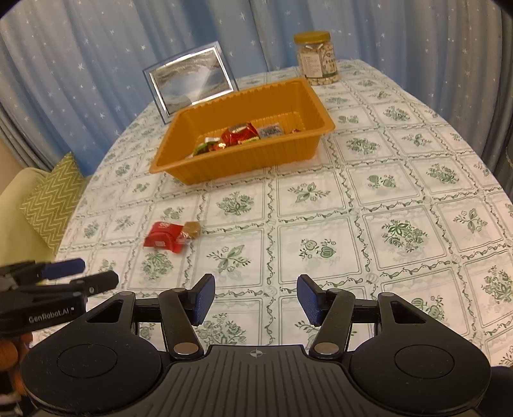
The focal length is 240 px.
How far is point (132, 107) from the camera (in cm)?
82.7
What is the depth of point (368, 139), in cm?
33.8
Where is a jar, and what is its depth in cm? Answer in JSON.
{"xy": [314, 46], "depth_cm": 44.1}
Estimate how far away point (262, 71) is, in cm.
71.0
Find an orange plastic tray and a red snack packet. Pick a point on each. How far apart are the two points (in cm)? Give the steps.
Orange plastic tray: at (291, 103), depth ≈ 42.5 cm
Red snack packet: at (163, 235), depth ≈ 28.6 cm
Difference in the image plane ≈ 31.0 cm
Depth difference = 42.5 − 28.6 = 13.9 cm
Distance = √(difference in the image plane² + depth difference²) = √(31.0² + 13.9²) = 34.0 cm
